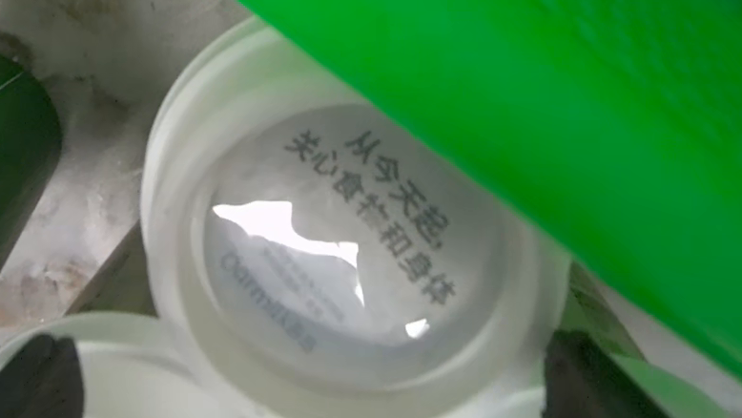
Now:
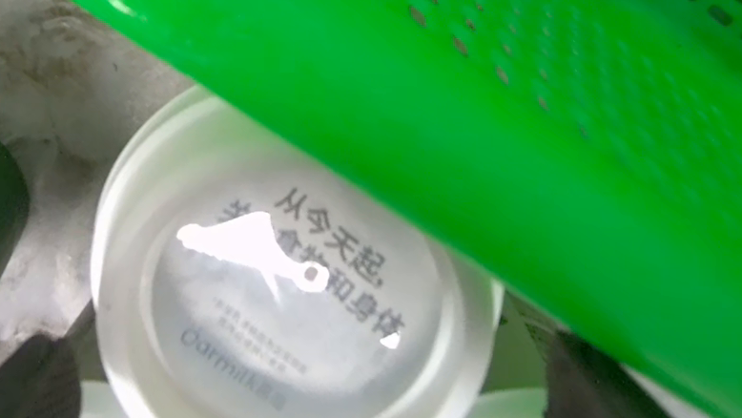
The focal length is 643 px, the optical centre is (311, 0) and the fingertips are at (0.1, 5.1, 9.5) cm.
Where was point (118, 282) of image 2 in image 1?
[169, 210]
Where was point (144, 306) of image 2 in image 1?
[189, 239]
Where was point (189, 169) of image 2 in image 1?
[241, 103]
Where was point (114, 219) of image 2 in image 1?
[168, 148]
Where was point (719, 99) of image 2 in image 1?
out of view
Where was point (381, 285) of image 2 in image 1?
[439, 248]
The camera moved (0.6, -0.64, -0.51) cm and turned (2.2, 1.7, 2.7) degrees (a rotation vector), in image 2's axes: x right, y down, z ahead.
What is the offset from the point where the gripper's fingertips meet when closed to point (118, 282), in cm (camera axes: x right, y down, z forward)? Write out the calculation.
In image 1: (169, 210)
Lens distortion: small, but non-square pixels can throw off triangulation
Depth by eye ≈ 10.3 cm
Right of the camera ≈ -3.1 cm
Down from the camera ≈ 4.2 cm
From the fingertips = (right, down, depth) - fingertips = (-3.1, 4.2, 10.3) - (0.1, 5.1, 9.5) = (-3.2, -0.9, 0.8) cm
Between the fingers? maybe
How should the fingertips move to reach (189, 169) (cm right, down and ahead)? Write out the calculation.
In image 1: (241, 103)
Lens distortion: small, but non-square pixels can throw off triangulation
Depth by eye ≈ 10.1 cm
Right of the camera ≈ -1.9 cm
Down from the camera ≈ 2.5 cm
From the fingertips = (right, down, depth) - fingertips = (-1.9, 2.5, 10.1) - (0.1, 5.1, 9.5) = (-2.0, -2.6, 0.6) cm
Between the fingers? no
